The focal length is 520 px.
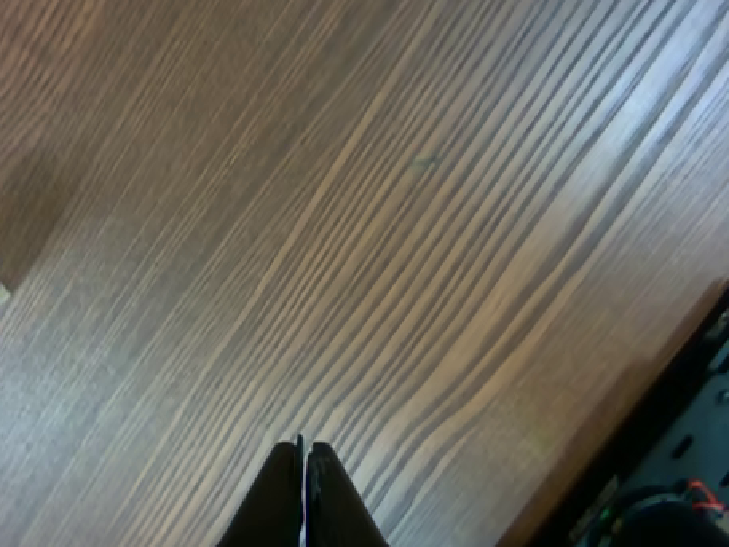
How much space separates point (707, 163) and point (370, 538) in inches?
11.94

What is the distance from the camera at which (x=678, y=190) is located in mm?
291

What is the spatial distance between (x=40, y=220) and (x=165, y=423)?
0.118 metres

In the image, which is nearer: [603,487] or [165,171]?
[165,171]

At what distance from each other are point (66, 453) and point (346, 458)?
15.0 centimetres

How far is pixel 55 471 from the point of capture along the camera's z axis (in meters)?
0.253

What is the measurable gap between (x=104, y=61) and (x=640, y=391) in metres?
0.333

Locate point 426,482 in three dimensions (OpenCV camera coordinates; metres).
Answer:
(0.035, 0.121, 0.303)

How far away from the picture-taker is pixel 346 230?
0.256m

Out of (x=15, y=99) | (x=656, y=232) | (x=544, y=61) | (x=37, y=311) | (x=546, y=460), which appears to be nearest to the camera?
(x=15, y=99)

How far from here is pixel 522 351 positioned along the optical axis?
295mm

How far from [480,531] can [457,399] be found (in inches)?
3.64

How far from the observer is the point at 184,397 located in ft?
0.848

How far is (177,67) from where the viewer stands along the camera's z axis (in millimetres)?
220

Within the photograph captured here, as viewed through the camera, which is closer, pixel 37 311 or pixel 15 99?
pixel 15 99

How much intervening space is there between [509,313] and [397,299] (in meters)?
0.063

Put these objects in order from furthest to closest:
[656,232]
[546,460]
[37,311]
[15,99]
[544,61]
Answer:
[546,460], [656,232], [544,61], [37,311], [15,99]

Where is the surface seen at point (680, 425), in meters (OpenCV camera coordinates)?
(0.167, 0.081, 0.295)

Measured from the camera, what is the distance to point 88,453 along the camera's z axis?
25.5cm

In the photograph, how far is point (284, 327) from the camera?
0.857 ft

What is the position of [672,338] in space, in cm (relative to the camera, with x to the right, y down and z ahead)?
(17.3, 3.7, 31.4)

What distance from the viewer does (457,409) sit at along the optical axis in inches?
11.62
